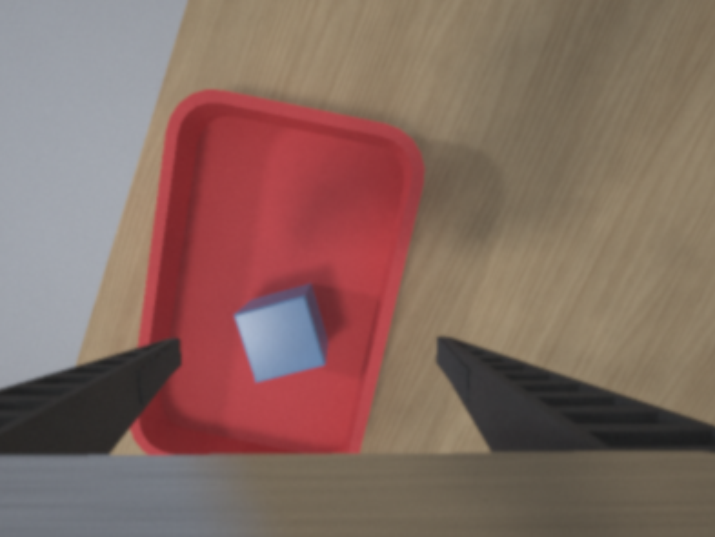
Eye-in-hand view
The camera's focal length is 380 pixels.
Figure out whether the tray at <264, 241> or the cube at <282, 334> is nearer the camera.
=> The cube.
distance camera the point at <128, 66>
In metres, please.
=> About 1.09 metres.
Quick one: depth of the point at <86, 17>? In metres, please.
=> About 1.06 metres.
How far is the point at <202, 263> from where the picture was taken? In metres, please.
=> About 0.23 metres.
